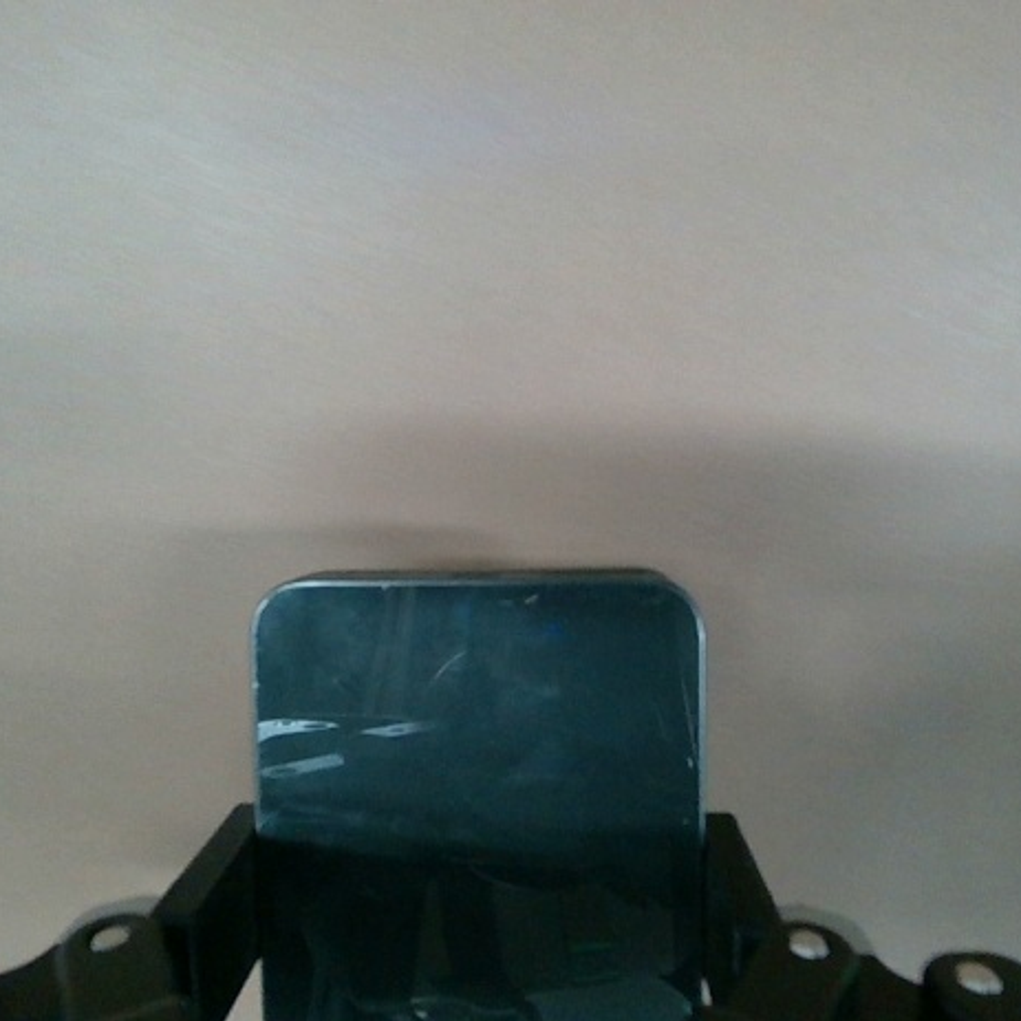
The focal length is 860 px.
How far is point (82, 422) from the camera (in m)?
0.186
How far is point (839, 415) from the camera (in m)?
0.193
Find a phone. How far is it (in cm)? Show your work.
Location: (481, 739)
Opposite edges: (256, 814), (702, 814)
Apparent span = 702 - 256 = 446 px
Physical span ≈ 7.5 cm
Depth = focal length × physical span / apparent span = 860 × 7.5 / 446 = 14.5 cm
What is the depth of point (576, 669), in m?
0.142
